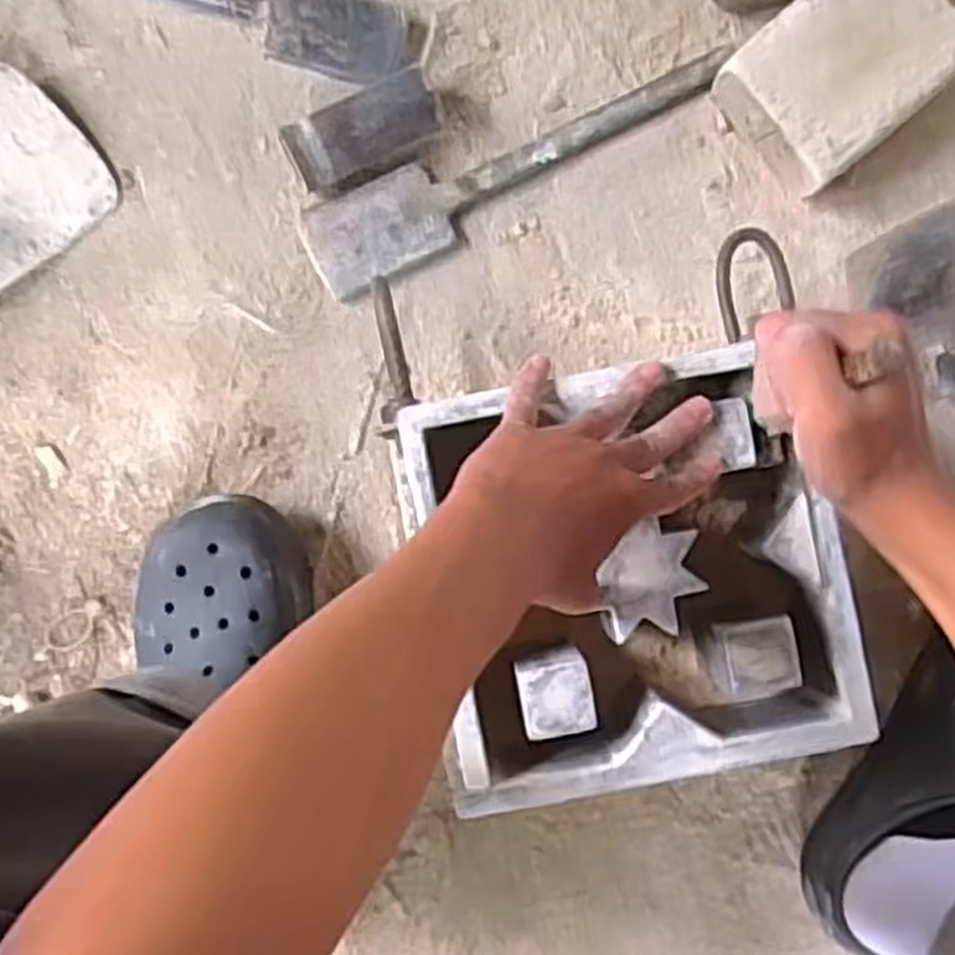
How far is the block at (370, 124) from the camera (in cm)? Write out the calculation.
Edge pixels: (294, 168), (437, 100)
Actual size ≈ 10.6 cm
Size in the image = √((437 - 294)² + (168 - 100)²) = 158 px
Focal length ≈ 940 px
Distance = focal length × actual size / size in the image = 940 × 10.6 / 158 = 63.1 cm
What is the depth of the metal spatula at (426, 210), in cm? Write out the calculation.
Edge pixels: (302, 244), (728, 58)
Actual size ≈ 31.8 cm
Size in the image = √((728 - 302)² + (244 - 58)²) = 465 px
Distance = focal length × actual size / size in the image = 940 × 31.8 / 465 = 64.3 cm
